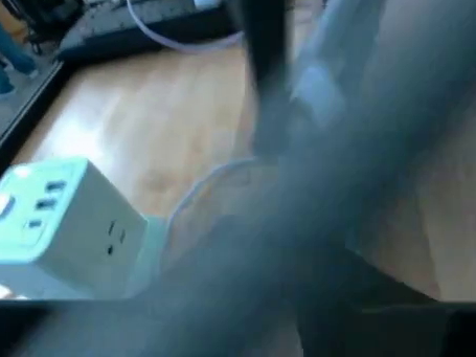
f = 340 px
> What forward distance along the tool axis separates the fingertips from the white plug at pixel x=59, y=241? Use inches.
2.0 inches
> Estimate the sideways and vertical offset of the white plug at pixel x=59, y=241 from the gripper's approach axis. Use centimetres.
left: 9.6 centimetres; down: 3.6 centimetres
